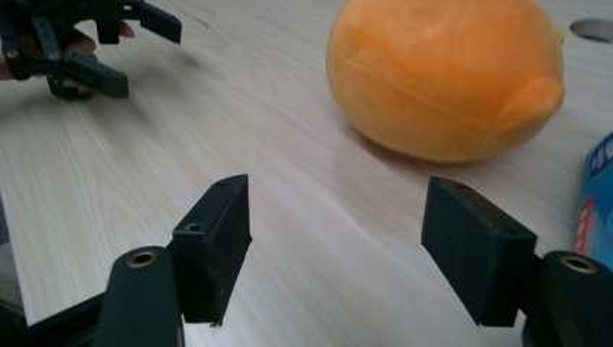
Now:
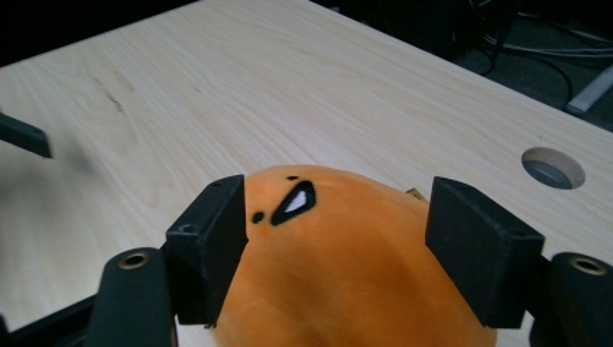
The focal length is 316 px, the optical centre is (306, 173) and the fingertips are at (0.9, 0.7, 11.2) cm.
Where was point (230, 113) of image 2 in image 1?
[302, 21]
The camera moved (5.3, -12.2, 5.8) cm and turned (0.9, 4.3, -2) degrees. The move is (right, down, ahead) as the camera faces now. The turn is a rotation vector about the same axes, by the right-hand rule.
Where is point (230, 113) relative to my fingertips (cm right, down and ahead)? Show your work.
Same point in image 1: (302, 21)
Lens distortion: small
With the camera's turn undone = (302, 21) rotated by (-0.9, -4.3, 2) degrees = (284, 26)
Disparity in y = 26 - 113 = -87 px
Pixels from centre = 26 - 173 = -147 px
Depth = (focal length * move down - pixels from centre * move ahead) / disparity = (316 * (-12.2) - (-147) * 5.8) / (-87) = (-3855.2 - (-852.6)) / (-87) = -3002.6 / (-87) = 34.5 cm
Right of the camera = (x - centre x) * depth / focal length = (230 - 306) * 34.5 / 316 = -8.3 cm
Down from the camera = (y - centre y) * depth / focal length = (113 - 173) * 34.5 / 316 = -6.6 cm
From the fingertips = (right, down, depth) - fingertips = (-8.3, -6.6, 34.5) - (0.9, 0.7, 11.2) = (-9.2, -7.3, 23.3) cm
Would closing now pinch that exact spot? no
